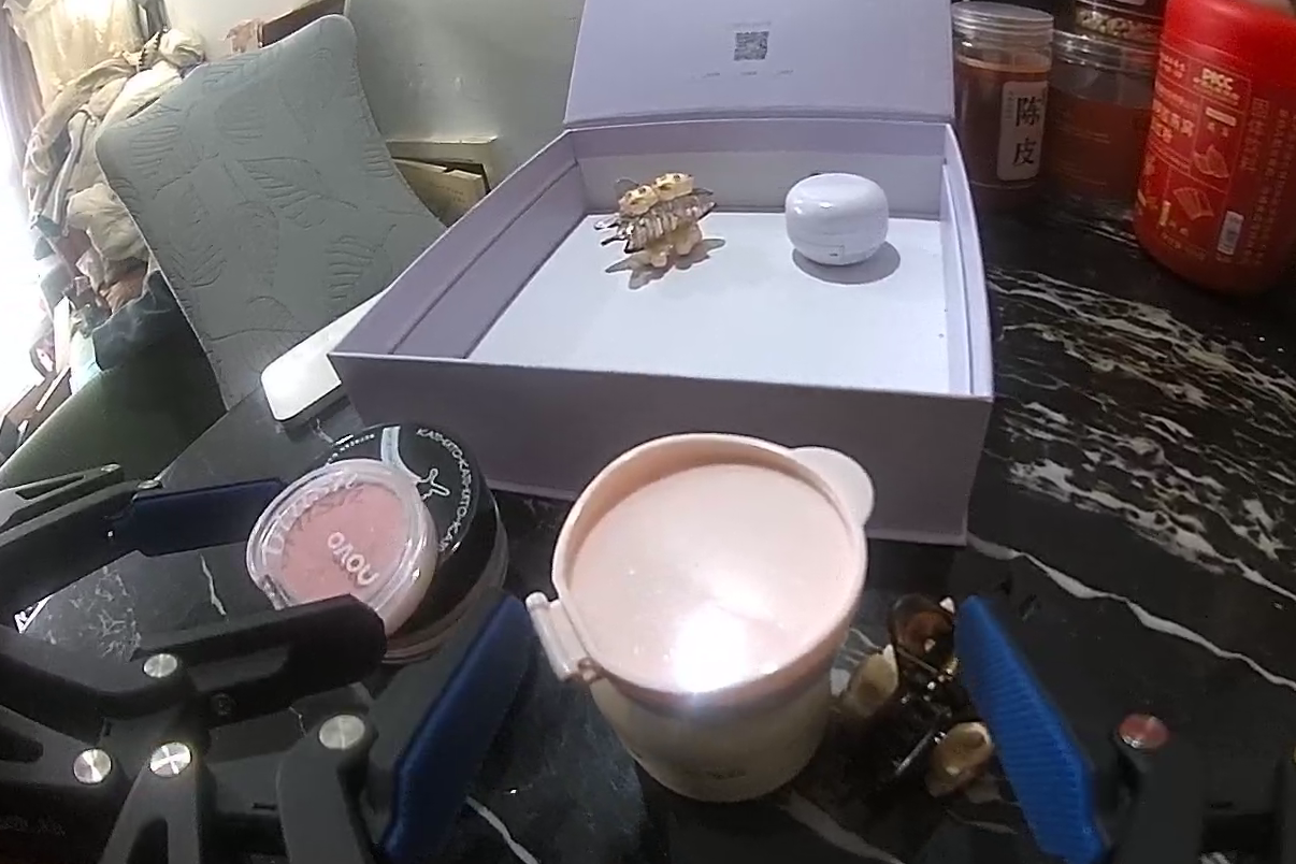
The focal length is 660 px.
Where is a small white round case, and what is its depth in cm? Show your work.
Position in the image: (838, 225)
Edges: (785, 222), (888, 219)
Size in the image = √((888 − 785)² + (222 − 219)²) = 103 px
Actual size ≈ 4.9 cm
Depth = focal length × actual size ÷ size in the image = 660 × 4.9 ÷ 103 = 31.4 cm
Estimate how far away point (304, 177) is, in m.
0.73
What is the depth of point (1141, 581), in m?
0.17
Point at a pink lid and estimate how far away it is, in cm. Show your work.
Position in the image: (715, 598)
Edges: (555, 555), (863, 577)
Size in the image = √((863 − 555)² + (577 − 555)²) = 309 px
Actual size ≈ 5.6 cm
Depth = focal length × actual size ÷ size in the image = 660 × 5.6 ÷ 309 = 12.0 cm
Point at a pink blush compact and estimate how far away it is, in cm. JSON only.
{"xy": [349, 538], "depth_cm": 13.9}
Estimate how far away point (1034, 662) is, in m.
0.09
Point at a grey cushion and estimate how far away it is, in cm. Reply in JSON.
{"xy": [263, 189], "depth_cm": 68.1}
